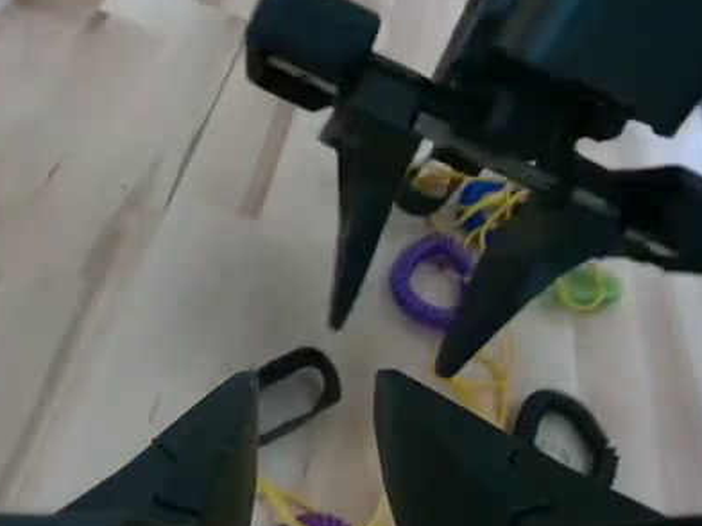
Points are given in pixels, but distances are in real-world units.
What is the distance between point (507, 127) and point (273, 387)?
12.9 centimetres

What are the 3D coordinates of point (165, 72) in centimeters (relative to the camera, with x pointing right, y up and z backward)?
(-10.7, 11.0, -32.7)

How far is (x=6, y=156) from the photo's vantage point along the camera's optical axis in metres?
0.26

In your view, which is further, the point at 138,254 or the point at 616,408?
the point at 616,408

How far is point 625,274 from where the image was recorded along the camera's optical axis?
1.209 ft

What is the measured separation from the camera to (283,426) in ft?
0.73

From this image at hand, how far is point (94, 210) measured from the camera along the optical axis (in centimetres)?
25.9

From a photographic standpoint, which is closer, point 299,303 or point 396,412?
point 396,412

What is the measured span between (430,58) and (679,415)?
0.904ft

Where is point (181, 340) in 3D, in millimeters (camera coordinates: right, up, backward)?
(-72, -33, -238)

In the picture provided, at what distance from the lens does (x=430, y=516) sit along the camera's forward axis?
0.268 feet

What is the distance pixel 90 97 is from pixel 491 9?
0.21 meters

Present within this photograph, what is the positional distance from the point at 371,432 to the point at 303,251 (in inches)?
3.83

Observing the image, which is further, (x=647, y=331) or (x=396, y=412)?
(x=647, y=331)

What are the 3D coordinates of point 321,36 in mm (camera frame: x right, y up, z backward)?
(-9, 67, -176)

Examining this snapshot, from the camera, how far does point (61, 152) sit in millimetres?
270

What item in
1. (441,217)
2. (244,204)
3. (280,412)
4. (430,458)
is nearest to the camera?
(430,458)

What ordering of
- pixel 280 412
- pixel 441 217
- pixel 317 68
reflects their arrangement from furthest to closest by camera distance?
pixel 441 217, pixel 280 412, pixel 317 68

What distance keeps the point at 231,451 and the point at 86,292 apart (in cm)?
19.2

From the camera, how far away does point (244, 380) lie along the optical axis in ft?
0.32

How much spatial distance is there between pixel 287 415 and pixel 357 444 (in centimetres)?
3.0

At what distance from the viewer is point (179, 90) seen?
12.72 inches

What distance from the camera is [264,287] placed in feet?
0.89
